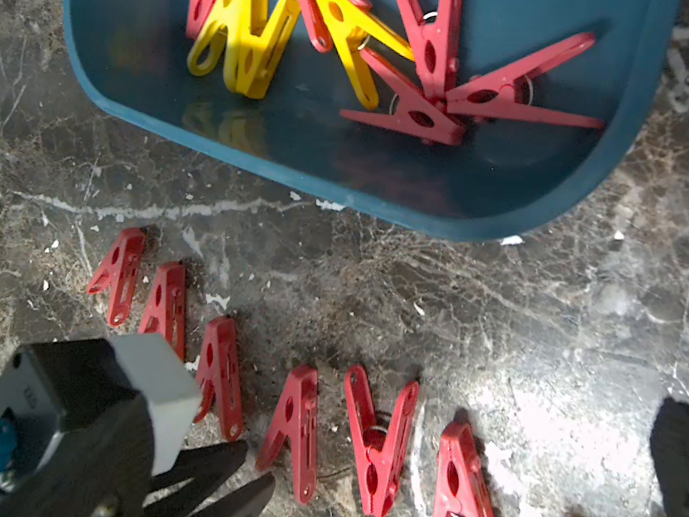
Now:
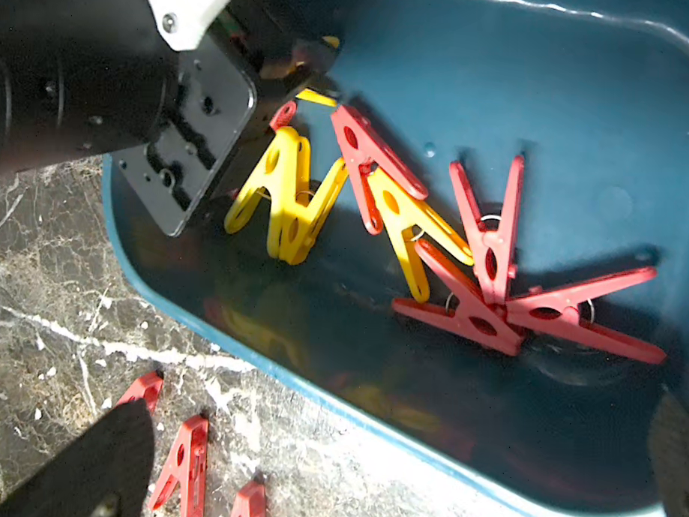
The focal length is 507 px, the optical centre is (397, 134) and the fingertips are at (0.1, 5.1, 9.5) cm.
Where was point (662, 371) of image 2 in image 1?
[593, 133]
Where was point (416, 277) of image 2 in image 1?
[363, 85]
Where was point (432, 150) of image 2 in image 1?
out of view
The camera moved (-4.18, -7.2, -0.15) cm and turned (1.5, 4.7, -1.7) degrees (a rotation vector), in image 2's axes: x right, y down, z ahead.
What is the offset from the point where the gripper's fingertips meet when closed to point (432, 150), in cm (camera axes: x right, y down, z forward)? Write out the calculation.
In image 1: out of view, so can't triangulate
Depth: about 22.5 cm
Right of the camera = (x - centre x) * depth / focal length = (432 - 397) * 22.5 / 507 = 1.6 cm
Down from the camera = (y - centre y) * depth / focal length = (150 - 134) * 22.5 / 507 = 0.7 cm
From the fingertips = (right, down, depth) - fingertips = (1.6, 0.7, 22.5) - (0.1, 5.1, 9.5) = (1.5, -4.4, 13.0) cm
Between the fingers? no
